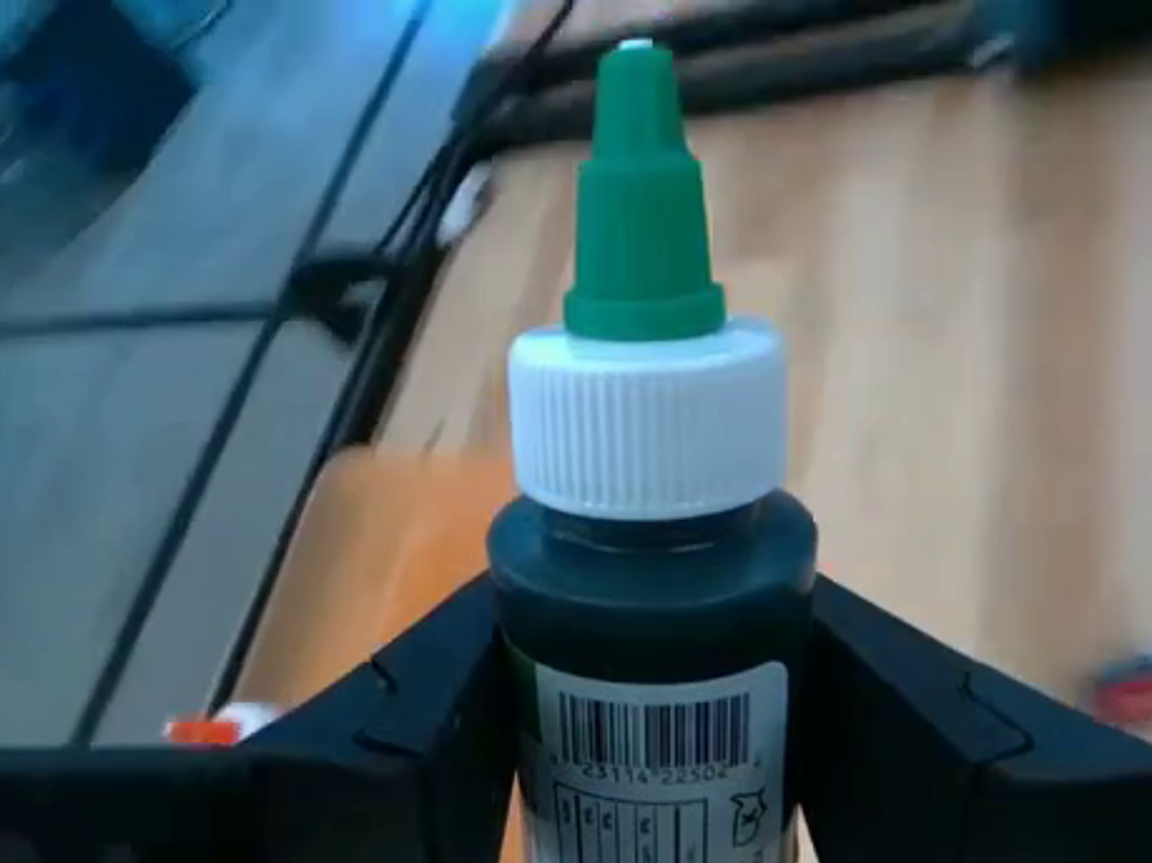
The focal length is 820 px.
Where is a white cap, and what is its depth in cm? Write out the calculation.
Pixel: (648, 417)
Opposite edges: (513, 429), (786, 415)
Size in pixels = √((786 - 513)² + (429 - 415)²) = 273 px
Real size ≈ 2.5 cm
Depth = focal length × real size / size in pixels = 820 × 2.5 / 273 = 7.5 cm
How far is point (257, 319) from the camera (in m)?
2.121
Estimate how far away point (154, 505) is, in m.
1.946
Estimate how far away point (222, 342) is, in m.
2.147
